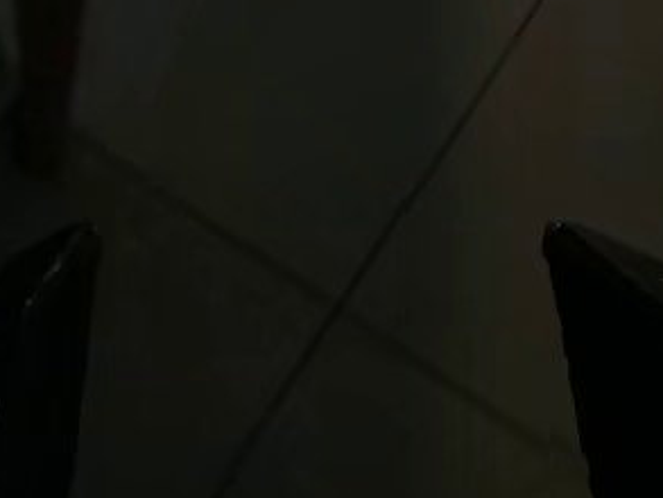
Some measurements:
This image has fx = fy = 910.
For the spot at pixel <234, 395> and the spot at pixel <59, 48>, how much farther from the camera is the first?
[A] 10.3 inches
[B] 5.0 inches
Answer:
[B] 5.0 inches
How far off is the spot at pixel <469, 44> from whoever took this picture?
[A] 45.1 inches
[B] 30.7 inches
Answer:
[B] 30.7 inches
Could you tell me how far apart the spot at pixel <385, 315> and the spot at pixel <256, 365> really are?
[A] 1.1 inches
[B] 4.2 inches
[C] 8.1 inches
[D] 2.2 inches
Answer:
[B] 4.2 inches
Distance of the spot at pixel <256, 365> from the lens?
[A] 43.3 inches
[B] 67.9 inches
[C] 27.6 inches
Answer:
[C] 27.6 inches
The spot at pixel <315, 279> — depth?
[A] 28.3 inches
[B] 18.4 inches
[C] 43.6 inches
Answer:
[A] 28.3 inches
